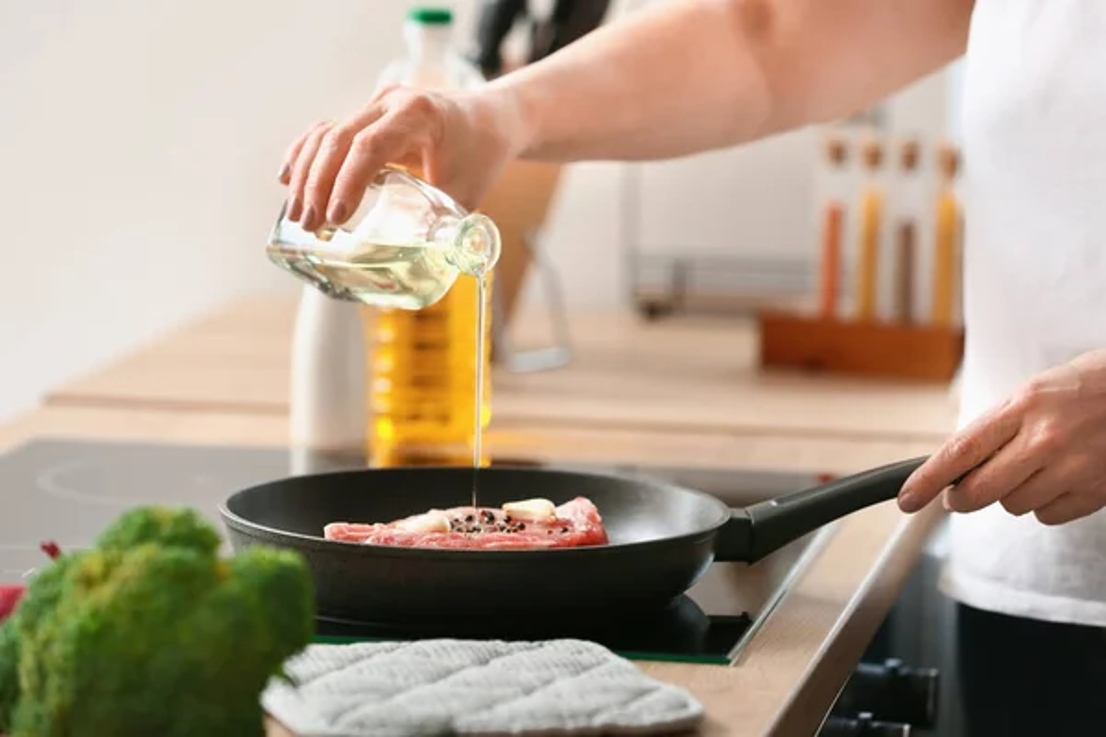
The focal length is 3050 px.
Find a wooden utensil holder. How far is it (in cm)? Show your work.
Position in the image: (859, 347)
Opposite edges: (760, 338), (963, 354)
Span in the image = √((963 - 760)² + (354 - 338)²) = 204 px
Real span ≈ 18.1 cm
Distance = focal length × real span / span in the image = 3050 × 18.1 / 204 = 270.6 cm
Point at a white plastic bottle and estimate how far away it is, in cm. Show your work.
Position in the image: (327, 382)
Opposite edges: (317, 468), (329, 297)
Span in the image = √((329 - 317)² + (468 - 297)²) = 171 px
Real span ≈ 12.8 cm
Distance = focal length × real span / span in the image = 3050 × 12.8 / 171 = 228.3 cm
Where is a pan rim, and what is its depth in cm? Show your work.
Position in the image: (476, 551)
Opposite edges: (222, 514), (727, 518)
Span in the image = √((727 - 222)² + (518 - 514)²) = 505 px
Real span ≈ 26.6 cm
Distance = focal length × real span / span in the image = 3050 × 26.6 / 505 = 160.7 cm
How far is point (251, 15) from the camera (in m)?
3.294
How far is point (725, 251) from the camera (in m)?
3.189
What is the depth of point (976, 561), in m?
1.976
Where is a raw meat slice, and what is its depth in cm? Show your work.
Position in the image: (485, 526)
Opposite edges: (323, 533), (600, 522)
Span in the image = √((600 - 323)² + (533 - 522)²) = 277 px
Real span ≈ 15.5 cm
Distance = focal length × real span / span in the image = 3050 × 15.5 / 277 = 170.7 cm
